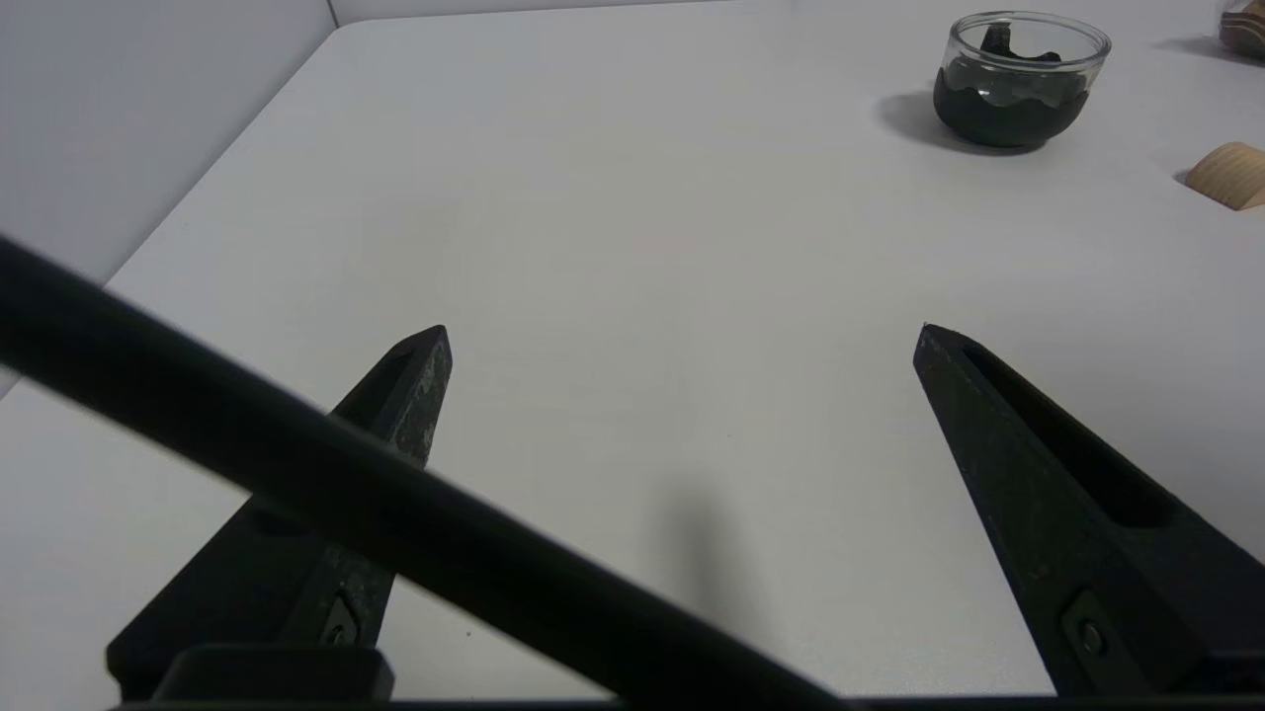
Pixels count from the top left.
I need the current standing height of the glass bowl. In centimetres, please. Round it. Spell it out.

Five centimetres

